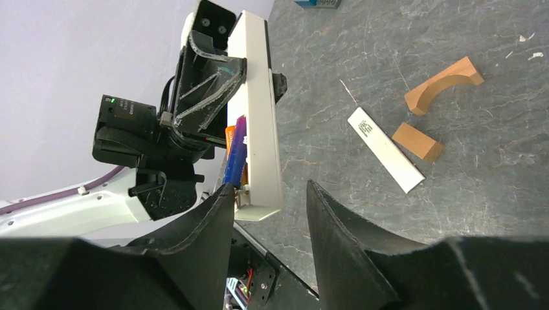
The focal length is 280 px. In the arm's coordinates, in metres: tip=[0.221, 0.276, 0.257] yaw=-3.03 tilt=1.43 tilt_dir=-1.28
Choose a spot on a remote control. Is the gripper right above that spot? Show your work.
Remote control: at (386, 150)
Spot straight below the gripper: (270, 187)
Gap right in the picture ≈ -0.056 m, after correcting for the viewing angle (in raw pixels, the point is right of the landing spot)
Gap up in the picture ≈ 0.120 m
Picture right, in the arm's axes = (cos(yaw), sin(yaw)) = (cos(-3.03), sin(-3.03)) = (-0.994, -0.111)
Picture up, in the arm's axes = (-sin(yaw), cos(yaw)) = (0.111, -0.994)
Move = gap right × picture right + gap up × picture up = -0.056 × (-0.994, -0.111) + 0.120 × (0.111, -0.994) = (0.069, -0.113) m
New position = tip + move = (0.221, 0.276) + (0.069, -0.113) = (0.290, 0.163) m
Length of the move = √(0.069² + (-0.113)²) = 0.132 m
Lined up (within 0.02 m)? 0.132 ≥ 0.02, so no
